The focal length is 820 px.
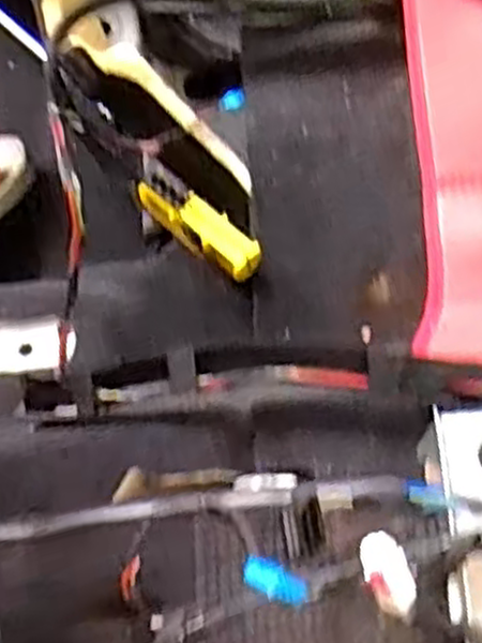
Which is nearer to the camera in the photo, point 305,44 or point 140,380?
point 140,380

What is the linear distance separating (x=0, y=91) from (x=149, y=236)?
0.688 ft

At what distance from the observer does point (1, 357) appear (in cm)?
52.5

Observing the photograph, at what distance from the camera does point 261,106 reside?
59.7 cm

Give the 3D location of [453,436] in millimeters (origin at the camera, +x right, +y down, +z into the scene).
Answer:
(87, 47, 334)

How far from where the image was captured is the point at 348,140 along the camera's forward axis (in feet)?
1.927

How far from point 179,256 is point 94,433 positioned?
0.564 ft

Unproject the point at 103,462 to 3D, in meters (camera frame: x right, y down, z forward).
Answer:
(-0.074, 0.076, 0.458)

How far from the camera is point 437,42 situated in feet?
1.816

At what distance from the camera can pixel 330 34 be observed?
2.010 ft

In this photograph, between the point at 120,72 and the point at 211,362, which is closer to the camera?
the point at 211,362

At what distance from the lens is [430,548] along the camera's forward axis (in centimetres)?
30.5

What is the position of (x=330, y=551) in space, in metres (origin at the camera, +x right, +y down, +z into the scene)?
(0.036, 0.091, 0.329)

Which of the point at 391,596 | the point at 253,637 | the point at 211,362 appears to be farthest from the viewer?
the point at 211,362

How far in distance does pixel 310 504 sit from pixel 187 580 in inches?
2.58

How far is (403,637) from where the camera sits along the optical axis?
0.329 m

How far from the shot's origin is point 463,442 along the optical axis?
13.06 inches

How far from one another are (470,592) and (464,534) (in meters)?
0.023

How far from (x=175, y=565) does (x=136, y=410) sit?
13.8 cm

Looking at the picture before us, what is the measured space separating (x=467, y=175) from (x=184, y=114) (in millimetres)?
191

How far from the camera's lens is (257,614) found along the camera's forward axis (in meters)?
0.331

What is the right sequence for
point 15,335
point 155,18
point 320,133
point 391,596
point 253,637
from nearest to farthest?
point 391,596 → point 253,637 → point 15,335 → point 320,133 → point 155,18

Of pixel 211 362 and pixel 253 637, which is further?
pixel 211 362
